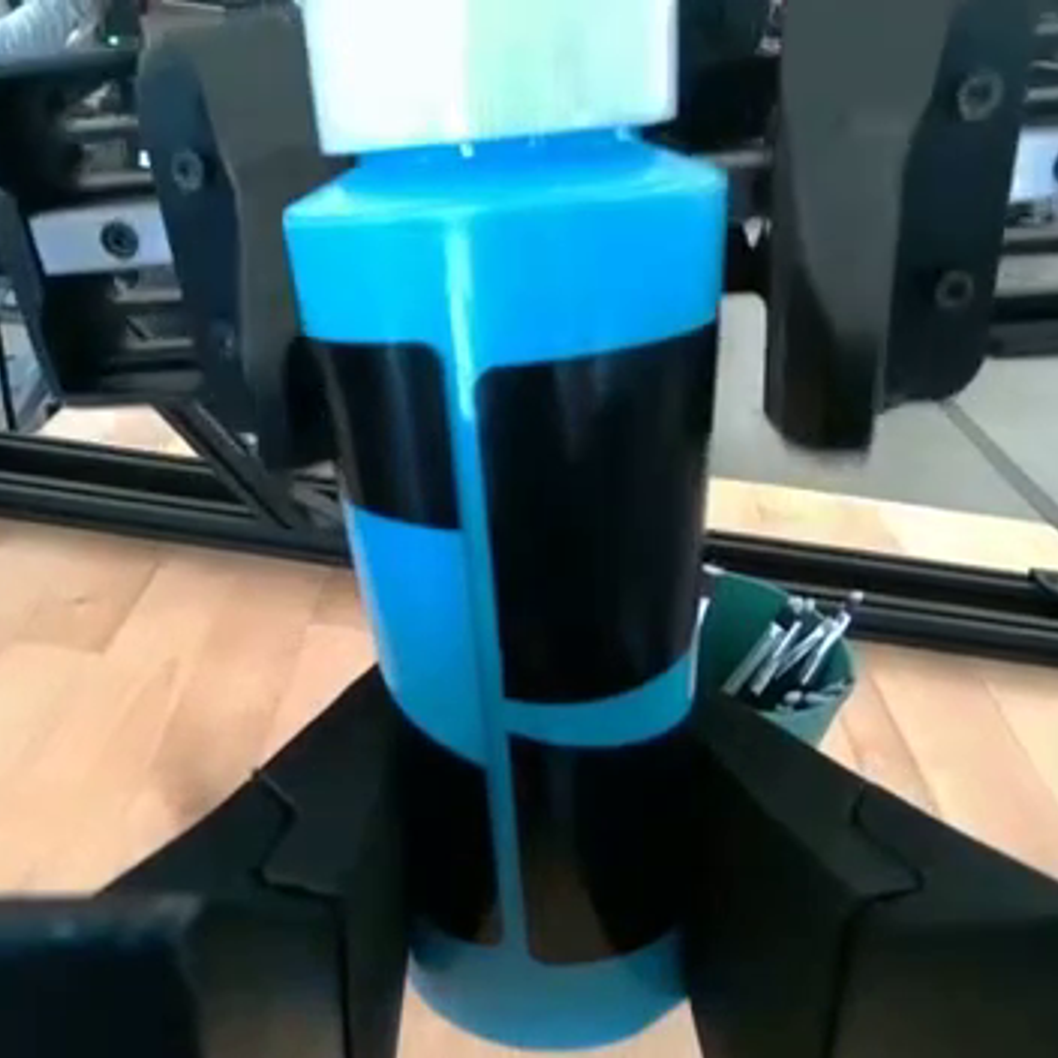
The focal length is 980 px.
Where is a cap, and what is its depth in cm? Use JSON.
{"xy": [440, 73], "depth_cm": 6.7}
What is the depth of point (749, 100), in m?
0.14
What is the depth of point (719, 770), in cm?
8.0
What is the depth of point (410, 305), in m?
0.07
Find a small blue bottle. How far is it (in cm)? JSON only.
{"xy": [506, 253], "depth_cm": 6.5}
